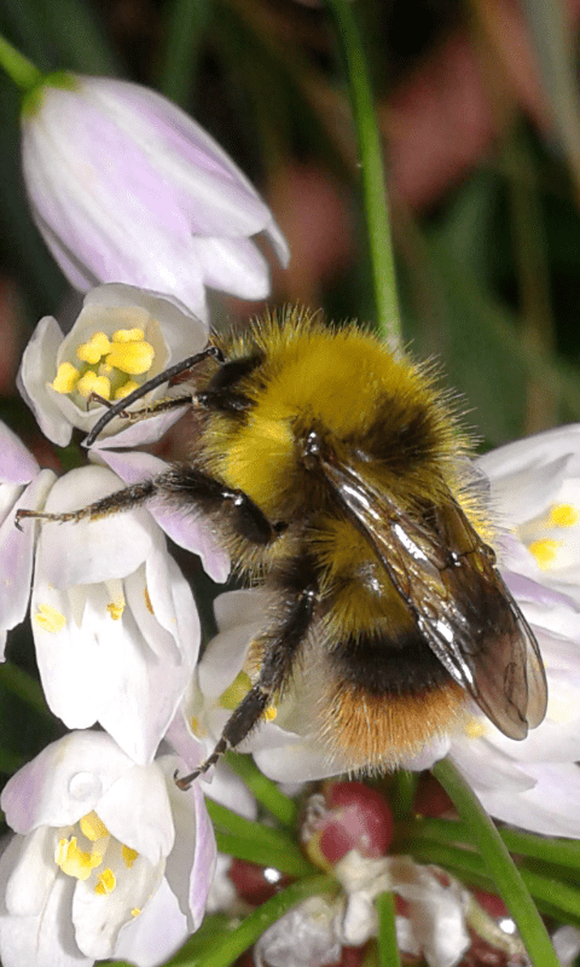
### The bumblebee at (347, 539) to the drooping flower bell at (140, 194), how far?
1.4 cm

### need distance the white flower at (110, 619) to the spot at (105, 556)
0.4 cm

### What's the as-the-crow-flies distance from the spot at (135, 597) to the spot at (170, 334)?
0.8 cm

